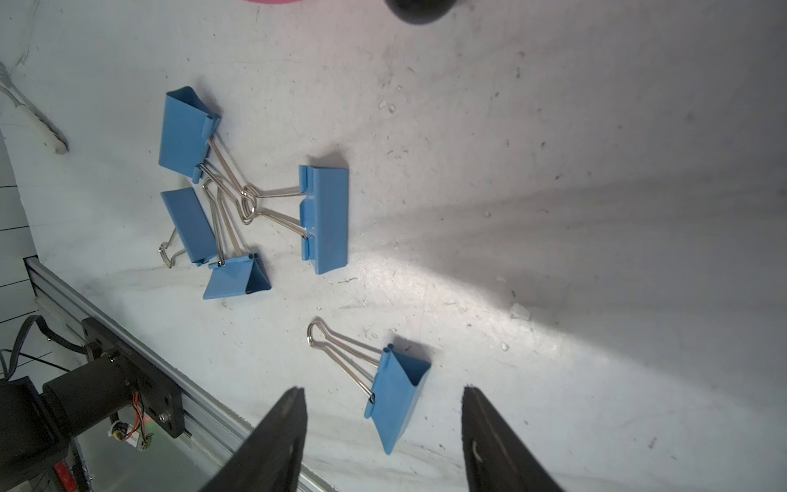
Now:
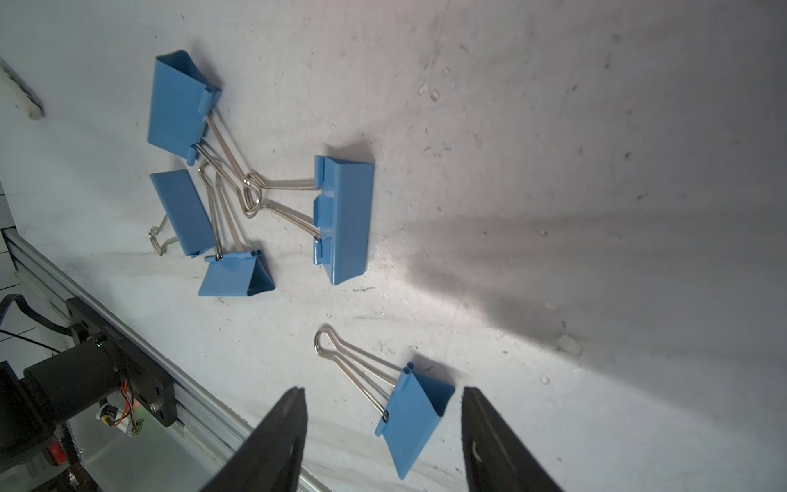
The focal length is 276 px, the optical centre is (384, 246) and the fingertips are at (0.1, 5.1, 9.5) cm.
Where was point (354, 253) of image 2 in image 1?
[335, 247]
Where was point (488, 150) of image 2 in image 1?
[437, 150]
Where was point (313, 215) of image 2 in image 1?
[300, 217]
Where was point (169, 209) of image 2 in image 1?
[177, 223]
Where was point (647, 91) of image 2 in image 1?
[550, 93]
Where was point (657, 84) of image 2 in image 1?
[557, 87]
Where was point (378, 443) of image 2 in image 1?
[368, 427]
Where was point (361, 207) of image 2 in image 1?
[338, 205]
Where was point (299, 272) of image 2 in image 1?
[291, 271]
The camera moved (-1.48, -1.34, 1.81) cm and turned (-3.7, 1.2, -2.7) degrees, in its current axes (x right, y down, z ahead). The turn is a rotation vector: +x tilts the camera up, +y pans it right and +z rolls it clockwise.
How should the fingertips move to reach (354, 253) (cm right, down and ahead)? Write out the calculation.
Match in image 1: (335, 247)
Lens distortion: small
With the camera's turn undone = (335, 247) rotated by (3.7, -1.2, 2.7) degrees = (329, 227)
Disparity in y = 227 - 253 = -26 px
Pixels from centre = 227 - 246 = -19 px
Depth = (focal length * move down - pixels from centre * move ahead) / disparity = (276 * (-1.34) - (-19) * 1.81) / (-26) = (-369.84 - (-34.39)) / (-26) = -335.45 / (-26) = 12.9 cm
Right of the camera = (x - centre x) * depth / focal length = (354 - 384) * 12.9 / 276 = -1.4 cm
Down from the camera = (y - centre y) * depth / focal length = (253 - 246) * 12.9 / 276 = 0.3 cm
From the fingertips = (right, down, depth) - fingertips = (-1.4, 0.3, 12.9) - (0.1, 5.1, 9.5) = (-1.5, -4.8, 3.4) cm
Between the fingers? no
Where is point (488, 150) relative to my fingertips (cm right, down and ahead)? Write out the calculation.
Match in image 1: (437, 150)
Lens distortion: small
With the camera's turn undone = (437, 150) rotated by (3.7, -1.2, 2.7) degrees = (437, 133)
Disparity in x = 437 - 488 = -51 px
Pixels from centre = 437 - 384 = 53 px
Depth = (focal length * move right - pixels from centre * move ahead) / disparity = (276 * (-1.48) - 53 * 1.81) / (-51) = (-408.48 - 95.93) / (-51) = -504.41 / (-51) = 9.9 cm
Right of the camera ≈ 3.7 cm
Down from the camera ≈ -3.2 cm
From the fingertips = (right, down, depth) - fingertips = (3.7, -3.2, 9.9) - (0.1, 5.1, 9.5) = (3.6, -8.3, 0.4) cm
Between the fingers? no
